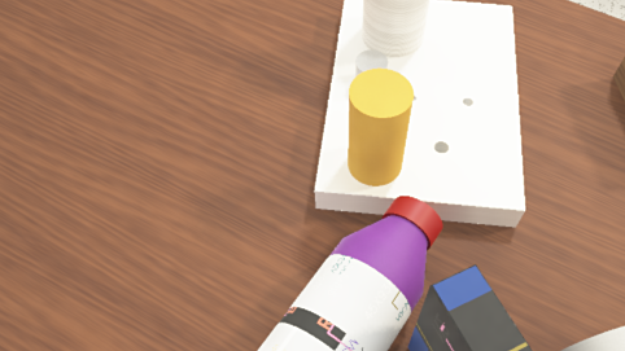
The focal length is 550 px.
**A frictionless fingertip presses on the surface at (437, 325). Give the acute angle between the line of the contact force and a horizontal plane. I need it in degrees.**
0

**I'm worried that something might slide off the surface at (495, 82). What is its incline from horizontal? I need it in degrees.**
0

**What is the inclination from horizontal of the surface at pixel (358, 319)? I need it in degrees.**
22

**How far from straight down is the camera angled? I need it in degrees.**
34

